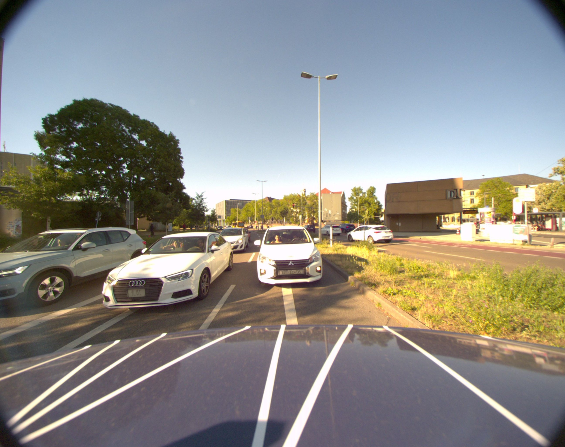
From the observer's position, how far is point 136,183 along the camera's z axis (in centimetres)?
2987

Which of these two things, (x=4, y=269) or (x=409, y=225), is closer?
(x=4, y=269)

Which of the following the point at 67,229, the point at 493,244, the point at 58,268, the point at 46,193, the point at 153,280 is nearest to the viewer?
the point at 153,280

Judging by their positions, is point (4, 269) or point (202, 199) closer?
point (4, 269)

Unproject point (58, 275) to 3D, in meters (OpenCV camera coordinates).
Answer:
(-4.95, 1.09, 4.36)

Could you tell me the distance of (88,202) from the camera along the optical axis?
1395 inches

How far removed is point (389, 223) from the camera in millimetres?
33679

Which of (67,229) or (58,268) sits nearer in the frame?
(58,268)

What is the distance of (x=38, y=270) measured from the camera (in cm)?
406

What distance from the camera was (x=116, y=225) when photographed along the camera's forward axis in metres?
36.1

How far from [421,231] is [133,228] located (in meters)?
48.5

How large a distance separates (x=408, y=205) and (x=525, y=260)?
23282mm

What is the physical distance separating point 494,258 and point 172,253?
513 inches

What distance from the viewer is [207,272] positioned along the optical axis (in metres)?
4.54

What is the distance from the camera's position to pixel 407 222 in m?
32.6

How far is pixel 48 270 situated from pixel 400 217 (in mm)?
37870

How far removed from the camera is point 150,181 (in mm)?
26350

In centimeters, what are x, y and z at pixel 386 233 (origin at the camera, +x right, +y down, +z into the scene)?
(750, 58, 1449)

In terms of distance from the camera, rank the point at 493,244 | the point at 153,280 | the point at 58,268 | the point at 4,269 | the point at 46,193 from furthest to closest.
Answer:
the point at 493,244, the point at 46,193, the point at 58,268, the point at 4,269, the point at 153,280

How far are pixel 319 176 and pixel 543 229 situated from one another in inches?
1659

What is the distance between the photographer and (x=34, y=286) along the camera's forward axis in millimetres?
3951

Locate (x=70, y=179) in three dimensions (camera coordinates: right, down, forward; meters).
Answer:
(-10.17, -2.22, 9.48)

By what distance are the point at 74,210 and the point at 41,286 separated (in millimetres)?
9483
